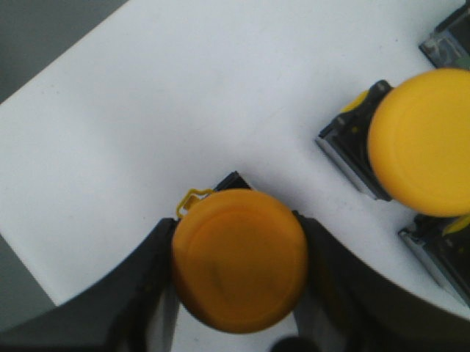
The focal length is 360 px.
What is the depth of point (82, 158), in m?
0.173
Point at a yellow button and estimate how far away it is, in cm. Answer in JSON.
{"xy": [240, 243], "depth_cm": 9.9}
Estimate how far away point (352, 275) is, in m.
0.083
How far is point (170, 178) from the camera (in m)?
0.172
